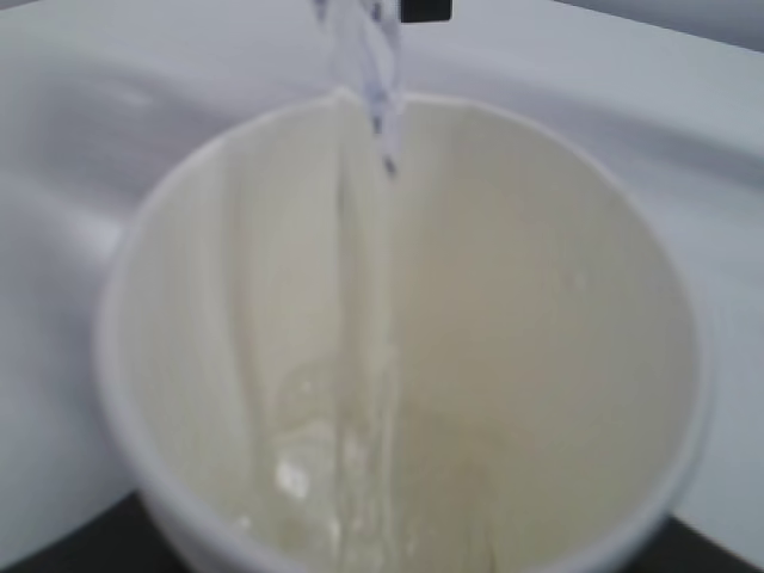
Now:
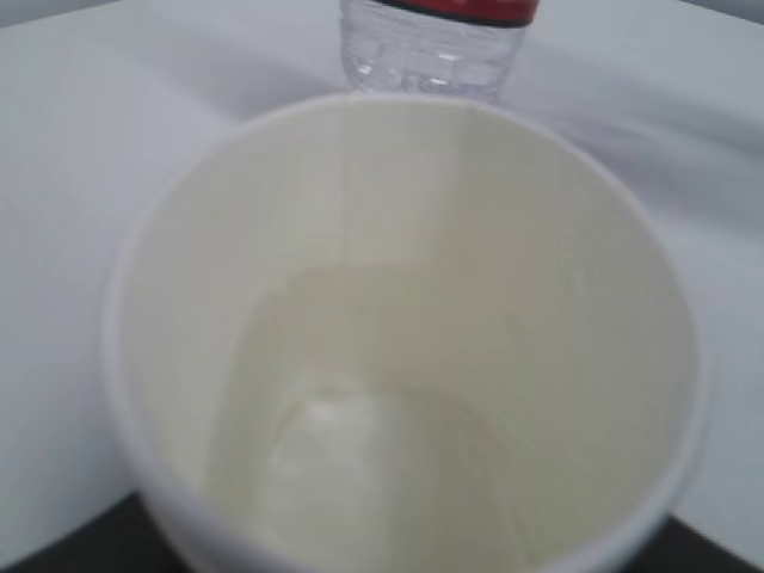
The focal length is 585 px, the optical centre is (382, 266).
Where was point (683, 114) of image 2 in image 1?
[537, 101]
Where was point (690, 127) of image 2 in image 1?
[543, 112]
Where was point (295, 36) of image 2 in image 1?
[148, 46]
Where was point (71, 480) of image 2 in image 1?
out of view
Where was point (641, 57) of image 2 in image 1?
[499, 51]
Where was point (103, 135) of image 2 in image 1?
out of view
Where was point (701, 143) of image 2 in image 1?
[553, 127]
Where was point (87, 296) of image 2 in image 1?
out of view
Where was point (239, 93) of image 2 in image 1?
[83, 108]
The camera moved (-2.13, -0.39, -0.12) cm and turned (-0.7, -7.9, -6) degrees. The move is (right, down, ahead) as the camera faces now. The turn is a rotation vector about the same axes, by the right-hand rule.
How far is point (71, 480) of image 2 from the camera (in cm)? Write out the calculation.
Match in image 1: out of view, so can't triangulate
Estimated depth ≈ 13.8 cm
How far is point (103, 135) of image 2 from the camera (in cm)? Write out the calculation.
Match in image 1: out of view, so can't triangulate
Estimated depth ≈ 25.4 cm
